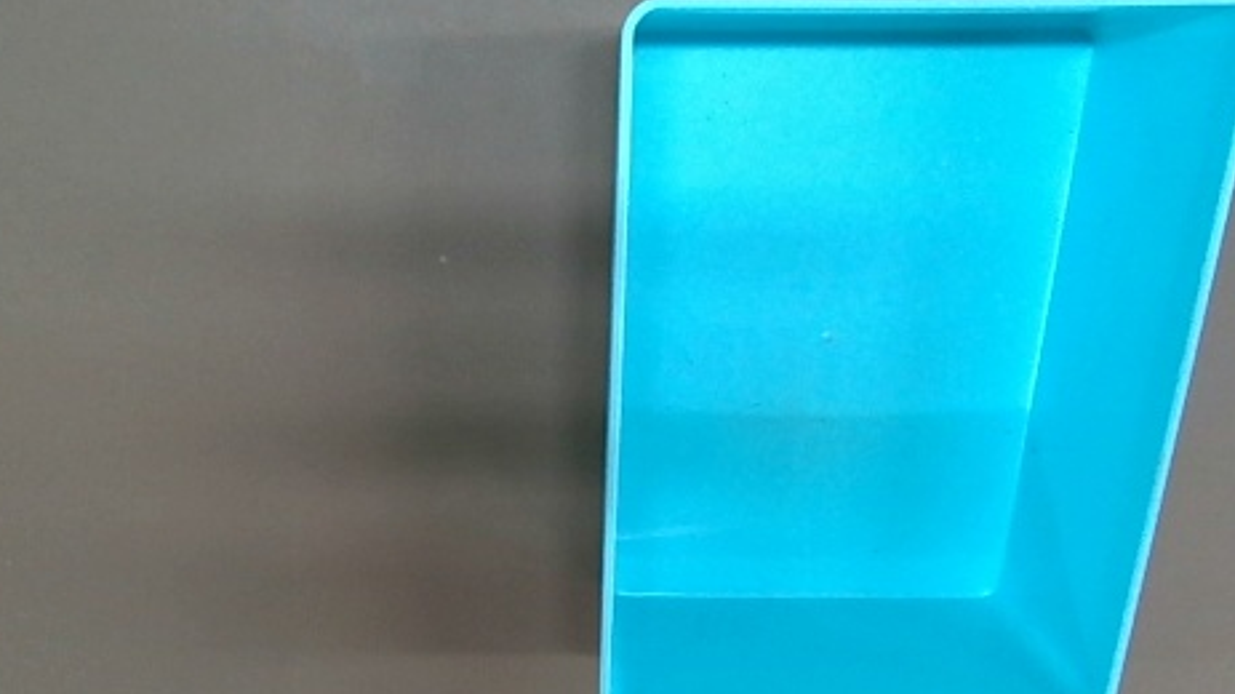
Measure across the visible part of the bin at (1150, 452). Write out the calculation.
Physical size ≈ 25.2 cm
Edge pixels: (610, 349), (1194, 364)
Size in pixels = √((1194 − 610)² + (364 − 349)²) = 584 px
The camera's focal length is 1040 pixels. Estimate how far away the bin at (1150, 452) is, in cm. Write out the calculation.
Distance from the camera = focal length × physical size / size in pixels = 1040 × 25.2 / 584 = 44.9 cm
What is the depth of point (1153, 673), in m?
0.587
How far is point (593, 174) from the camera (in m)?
0.502
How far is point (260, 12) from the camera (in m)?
0.481
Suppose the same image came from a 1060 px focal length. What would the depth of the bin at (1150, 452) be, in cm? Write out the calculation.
Distance from the camera = focal length × physical size / size in pixels = 1060 × 25.2 / 584 = 45.7 cm
